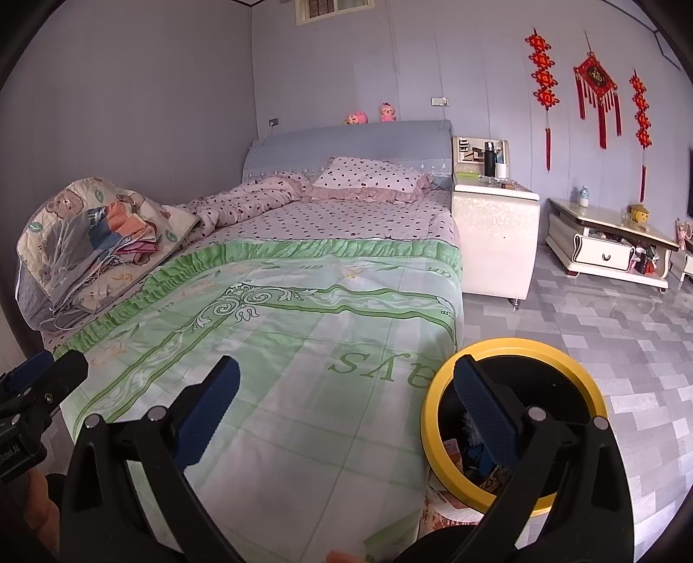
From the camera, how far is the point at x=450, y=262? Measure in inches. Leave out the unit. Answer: 28.6
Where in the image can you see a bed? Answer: x=303, y=243
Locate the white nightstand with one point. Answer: x=494, y=234
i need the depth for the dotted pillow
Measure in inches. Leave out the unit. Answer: 67.8
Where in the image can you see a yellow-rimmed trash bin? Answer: x=438, y=416
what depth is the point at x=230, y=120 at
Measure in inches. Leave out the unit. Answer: 85.1
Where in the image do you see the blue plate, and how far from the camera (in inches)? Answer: no blue plate in this image
